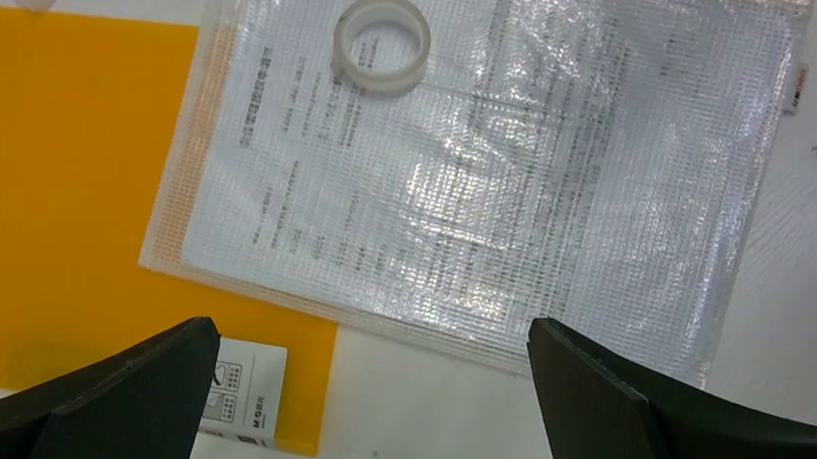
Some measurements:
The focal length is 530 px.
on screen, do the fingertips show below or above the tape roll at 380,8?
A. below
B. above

A

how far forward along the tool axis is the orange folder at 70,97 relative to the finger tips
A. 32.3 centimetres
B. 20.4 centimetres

B

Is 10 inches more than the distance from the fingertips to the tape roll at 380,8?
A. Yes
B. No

A

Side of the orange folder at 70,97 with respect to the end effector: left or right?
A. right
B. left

B

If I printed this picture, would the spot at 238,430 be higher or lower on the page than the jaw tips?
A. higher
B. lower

B

